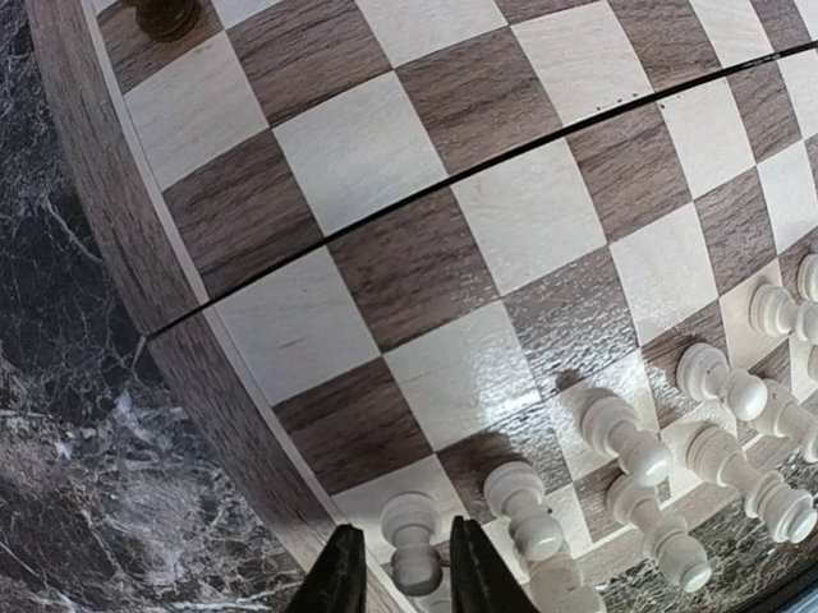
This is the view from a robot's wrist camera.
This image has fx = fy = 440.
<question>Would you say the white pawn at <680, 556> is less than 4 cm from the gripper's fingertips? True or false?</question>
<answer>false</answer>
